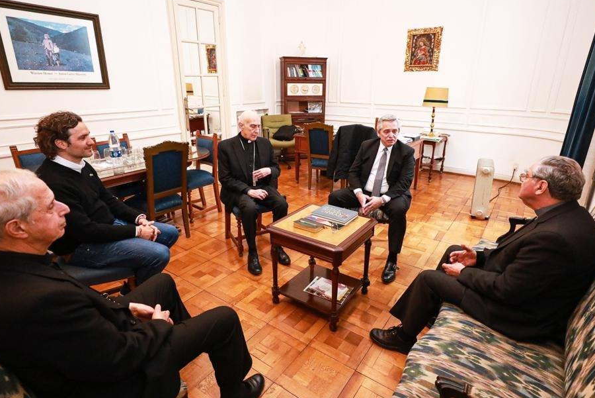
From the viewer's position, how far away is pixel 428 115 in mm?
5262

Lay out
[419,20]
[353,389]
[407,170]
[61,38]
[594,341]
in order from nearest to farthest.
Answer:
[594,341] < [353,389] < [407,170] < [61,38] < [419,20]

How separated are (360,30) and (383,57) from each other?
63cm

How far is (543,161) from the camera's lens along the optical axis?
4.69 ft

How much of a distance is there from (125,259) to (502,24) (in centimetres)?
527

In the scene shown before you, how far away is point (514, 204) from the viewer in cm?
399

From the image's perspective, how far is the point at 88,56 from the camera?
3.48 metres

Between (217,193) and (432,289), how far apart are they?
276cm

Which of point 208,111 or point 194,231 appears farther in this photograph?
point 208,111

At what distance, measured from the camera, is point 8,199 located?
35.1 inches

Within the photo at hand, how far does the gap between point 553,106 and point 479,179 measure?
6.09ft

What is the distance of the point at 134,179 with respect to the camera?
8.70ft

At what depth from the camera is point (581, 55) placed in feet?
13.1

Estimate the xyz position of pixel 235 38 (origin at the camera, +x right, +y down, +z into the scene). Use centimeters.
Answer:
(-101, -257, 510)

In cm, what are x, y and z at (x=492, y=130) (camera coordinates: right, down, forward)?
(283, -99, 481)

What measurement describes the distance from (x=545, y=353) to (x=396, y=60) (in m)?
4.95

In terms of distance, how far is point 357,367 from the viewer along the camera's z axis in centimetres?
172

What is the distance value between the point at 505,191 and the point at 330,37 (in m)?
3.80

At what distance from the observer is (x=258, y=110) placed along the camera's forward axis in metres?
5.88

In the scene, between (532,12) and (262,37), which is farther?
(262,37)

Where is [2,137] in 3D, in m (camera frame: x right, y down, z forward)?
(-2.89, -0.60, 3.06)

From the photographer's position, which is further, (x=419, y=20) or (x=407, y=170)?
(x=419, y=20)

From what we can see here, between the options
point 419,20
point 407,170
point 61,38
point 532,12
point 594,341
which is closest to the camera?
point 594,341
